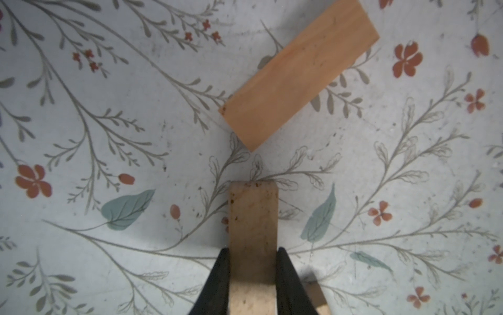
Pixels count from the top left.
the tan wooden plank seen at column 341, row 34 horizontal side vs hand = Right.
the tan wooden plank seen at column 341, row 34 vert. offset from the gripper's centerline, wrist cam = Up: 0.098 m.
